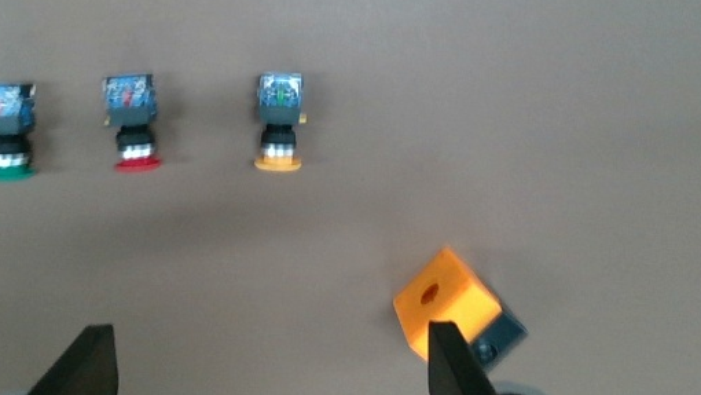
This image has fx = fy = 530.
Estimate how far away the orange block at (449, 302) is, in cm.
41.8
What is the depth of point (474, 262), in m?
0.483
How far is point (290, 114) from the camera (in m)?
0.429
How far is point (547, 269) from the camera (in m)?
0.486
